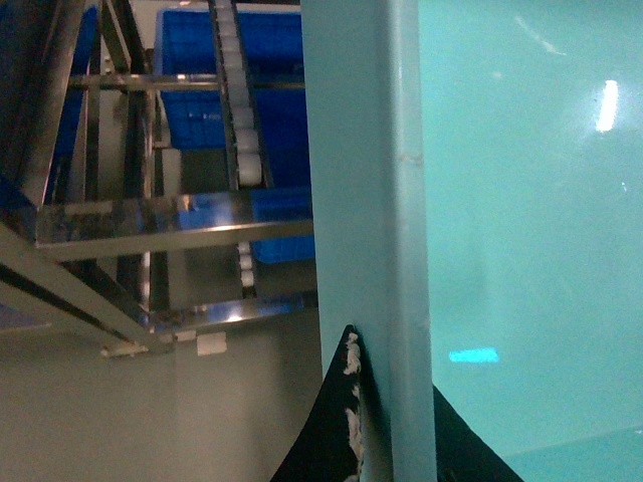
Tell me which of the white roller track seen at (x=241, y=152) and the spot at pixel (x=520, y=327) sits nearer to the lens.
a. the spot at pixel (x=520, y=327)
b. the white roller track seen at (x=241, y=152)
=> a
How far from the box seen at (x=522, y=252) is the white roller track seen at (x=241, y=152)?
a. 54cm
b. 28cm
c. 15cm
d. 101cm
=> b
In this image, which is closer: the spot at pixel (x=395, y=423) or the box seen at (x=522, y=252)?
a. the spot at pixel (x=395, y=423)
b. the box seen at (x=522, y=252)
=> a
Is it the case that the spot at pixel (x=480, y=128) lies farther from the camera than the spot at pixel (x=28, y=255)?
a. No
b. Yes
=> a
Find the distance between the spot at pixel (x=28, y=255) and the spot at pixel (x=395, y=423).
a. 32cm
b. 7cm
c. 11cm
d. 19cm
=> a
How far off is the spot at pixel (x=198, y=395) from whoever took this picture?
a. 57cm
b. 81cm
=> b
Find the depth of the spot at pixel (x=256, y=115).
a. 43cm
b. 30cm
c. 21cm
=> a
